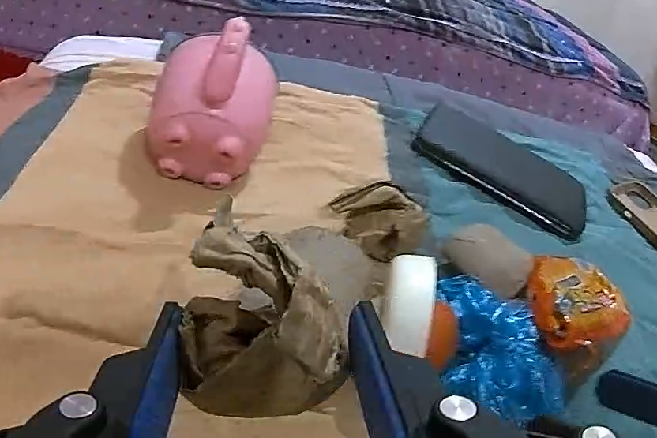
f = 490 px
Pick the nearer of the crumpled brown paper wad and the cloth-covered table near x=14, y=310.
the crumpled brown paper wad
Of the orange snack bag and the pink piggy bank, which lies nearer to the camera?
the orange snack bag
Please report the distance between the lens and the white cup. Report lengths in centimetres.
roughly 18 cm
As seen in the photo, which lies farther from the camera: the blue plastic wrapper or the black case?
the black case
